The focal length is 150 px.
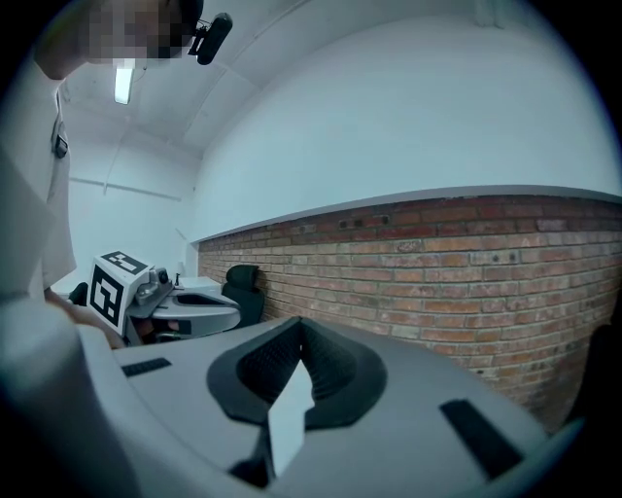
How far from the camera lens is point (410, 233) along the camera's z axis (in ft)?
1.689

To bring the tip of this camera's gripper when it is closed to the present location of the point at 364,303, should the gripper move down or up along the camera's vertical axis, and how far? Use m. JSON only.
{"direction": "down", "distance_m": 0.194}

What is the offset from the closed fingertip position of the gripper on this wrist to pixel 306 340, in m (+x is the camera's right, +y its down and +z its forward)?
(0.008, 0.016, -0.008)

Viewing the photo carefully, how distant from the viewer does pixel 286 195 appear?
2.383 feet

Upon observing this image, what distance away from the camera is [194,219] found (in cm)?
178.6

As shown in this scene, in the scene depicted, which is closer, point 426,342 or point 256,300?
point 426,342

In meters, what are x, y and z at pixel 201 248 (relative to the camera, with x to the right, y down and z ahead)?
(-1.567, -0.002, 1.957)

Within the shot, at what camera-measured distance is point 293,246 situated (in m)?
0.871

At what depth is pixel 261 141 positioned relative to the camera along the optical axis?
0.918 metres

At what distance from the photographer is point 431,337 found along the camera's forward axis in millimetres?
421

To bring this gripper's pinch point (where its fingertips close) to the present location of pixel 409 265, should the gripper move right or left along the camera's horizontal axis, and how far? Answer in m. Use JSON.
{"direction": "right", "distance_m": 0.423}

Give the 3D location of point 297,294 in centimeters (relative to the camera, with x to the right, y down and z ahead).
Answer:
(-4.2, 26.5, 82.8)

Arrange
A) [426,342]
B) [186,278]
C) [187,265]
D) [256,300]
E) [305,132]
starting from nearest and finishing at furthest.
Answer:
[426,342]
[305,132]
[256,300]
[186,278]
[187,265]

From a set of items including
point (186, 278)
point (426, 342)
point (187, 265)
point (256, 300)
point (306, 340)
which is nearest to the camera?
point (306, 340)

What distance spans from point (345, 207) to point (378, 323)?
52.6 centimetres

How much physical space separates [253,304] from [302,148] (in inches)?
37.52

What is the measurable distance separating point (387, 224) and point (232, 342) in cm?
65.7

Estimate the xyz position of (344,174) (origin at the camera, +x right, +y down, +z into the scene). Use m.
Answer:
(0.159, -0.300, 0.545)

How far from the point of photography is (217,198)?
4.266ft

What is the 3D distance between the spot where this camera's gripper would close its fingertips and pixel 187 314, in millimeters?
132

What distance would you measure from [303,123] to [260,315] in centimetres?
116.5

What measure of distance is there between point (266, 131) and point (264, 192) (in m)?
0.530

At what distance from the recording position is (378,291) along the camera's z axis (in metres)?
0.575

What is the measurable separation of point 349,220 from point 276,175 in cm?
48.4

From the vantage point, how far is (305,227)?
32.57 inches

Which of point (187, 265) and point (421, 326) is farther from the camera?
point (187, 265)
